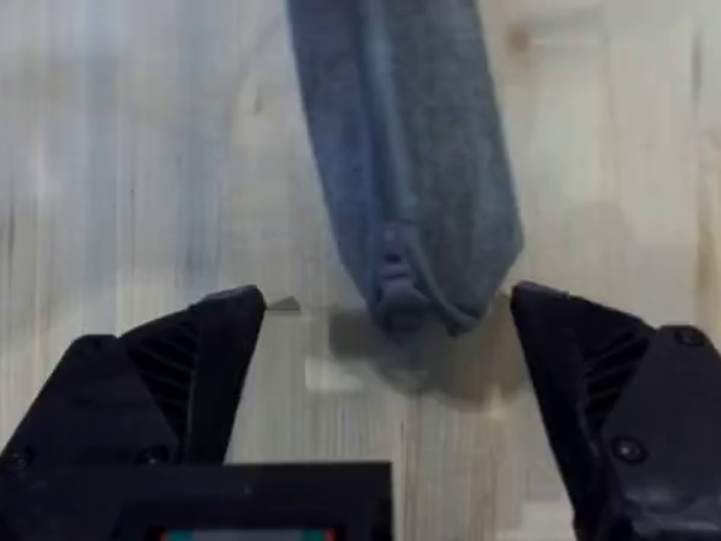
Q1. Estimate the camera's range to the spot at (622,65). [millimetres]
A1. The range from the camera to the spot at (622,65) is 255 mm.

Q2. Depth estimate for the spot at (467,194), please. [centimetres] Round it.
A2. The camera is separated from the spot at (467,194) by 19 cm.

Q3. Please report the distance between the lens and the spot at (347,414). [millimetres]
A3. The z-distance from the camera to the spot at (347,414) is 269 mm.

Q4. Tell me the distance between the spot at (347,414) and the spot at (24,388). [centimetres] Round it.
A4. The segment joining the spot at (347,414) and the spot at (24,388) has a length of 16 cm.

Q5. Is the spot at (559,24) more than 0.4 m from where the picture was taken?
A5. No

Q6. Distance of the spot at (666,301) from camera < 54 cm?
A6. Yes

